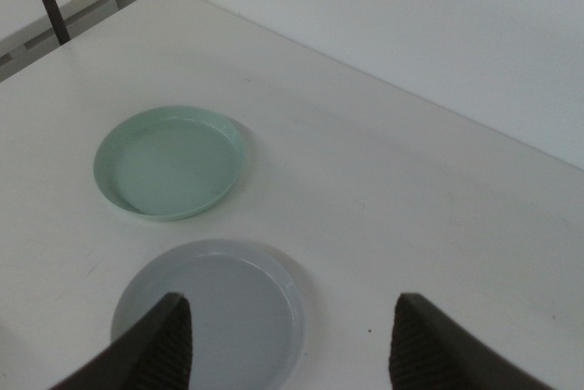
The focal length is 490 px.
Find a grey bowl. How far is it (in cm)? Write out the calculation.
Location: (208, 314)
Edge pixels: (143, 268), (295, 363)
Size in the image = sqrt((295 - 143)^2 + (363 - 268)^2) = 179 px
Physical size ≈ 18.5 cm
Depth = focal length * physical size / size in the image = 490 * 18.5 / 179 = 50.6 cm
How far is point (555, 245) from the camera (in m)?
0.534
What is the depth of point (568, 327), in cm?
48.0
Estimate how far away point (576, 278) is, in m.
0.510
